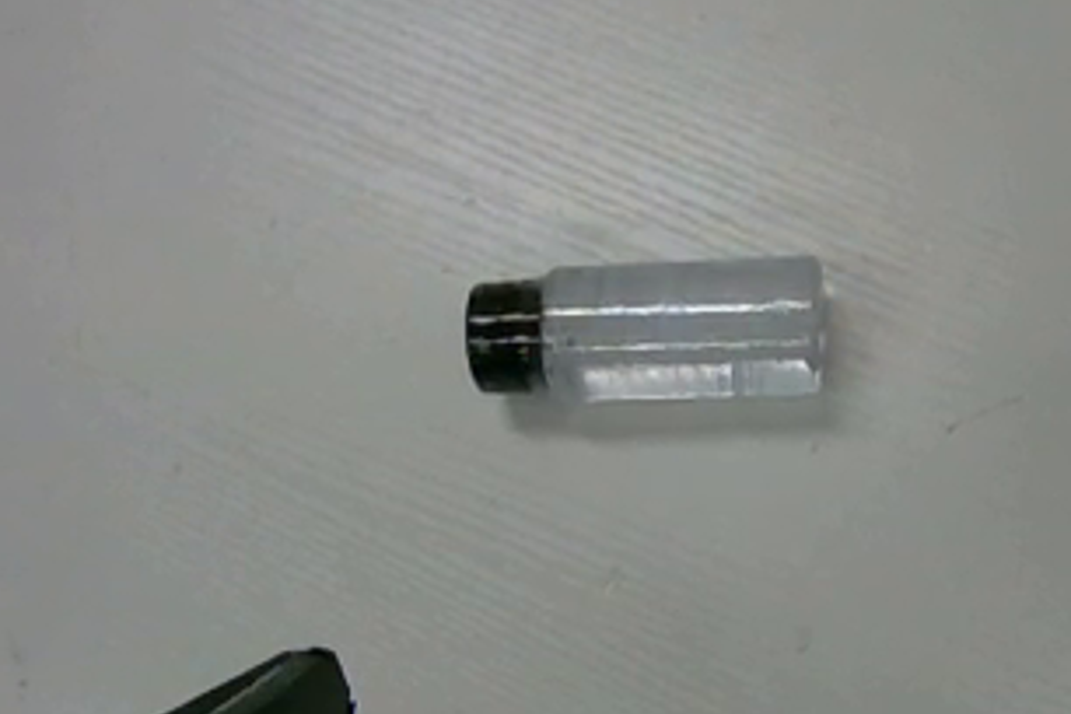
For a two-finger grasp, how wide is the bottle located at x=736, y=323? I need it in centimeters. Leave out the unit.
3.4

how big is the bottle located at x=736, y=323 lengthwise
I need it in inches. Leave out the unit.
3.6

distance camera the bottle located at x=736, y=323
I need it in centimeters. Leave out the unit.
33.8

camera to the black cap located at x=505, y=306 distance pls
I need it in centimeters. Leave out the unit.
34.7

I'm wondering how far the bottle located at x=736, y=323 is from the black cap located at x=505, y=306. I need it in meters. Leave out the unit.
0.059

